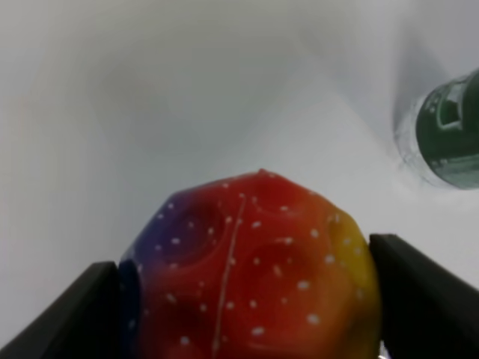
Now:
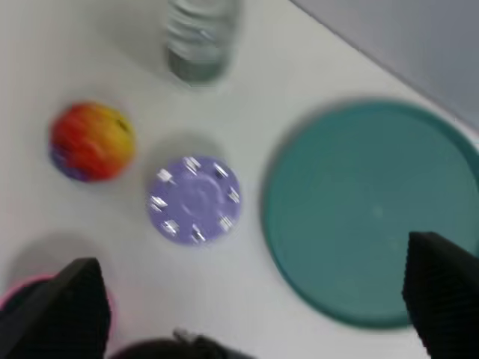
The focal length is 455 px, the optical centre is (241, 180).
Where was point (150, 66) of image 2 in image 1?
[386, 118]
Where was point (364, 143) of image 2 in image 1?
out of view
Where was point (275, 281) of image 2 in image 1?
out of view
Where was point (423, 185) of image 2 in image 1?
out of view
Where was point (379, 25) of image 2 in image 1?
out of view
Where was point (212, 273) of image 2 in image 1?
out of view
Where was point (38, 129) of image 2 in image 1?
[186, 159]
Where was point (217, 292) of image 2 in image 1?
out of view
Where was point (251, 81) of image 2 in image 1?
out of view
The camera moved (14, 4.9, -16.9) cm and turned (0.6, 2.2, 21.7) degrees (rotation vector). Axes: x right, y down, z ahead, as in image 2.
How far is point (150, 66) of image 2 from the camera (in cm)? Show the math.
In image 1: (386, 118)
Lens distortion: small
With the camera's turn undone = (386, 118) rotated by (-0.6, -2.2, -21.7) degrees = (335, 78)
Disparity in x = 335 - 150 = 185 px
Pixels from centre = 335 - 241 = 94 px
Depth = (focal length · move right - pixels from centre · move ahead) / disparity = (455 · 14 - 94 · (-16.9)) / 185 = (6370 - (-1588.6)) / 185 = 7958.6 / 185 = 43.0 cm
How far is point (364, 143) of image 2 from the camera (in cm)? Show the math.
In image 1: out of view, so can't triangulate
Depth by eye ≈ 44.7 cm
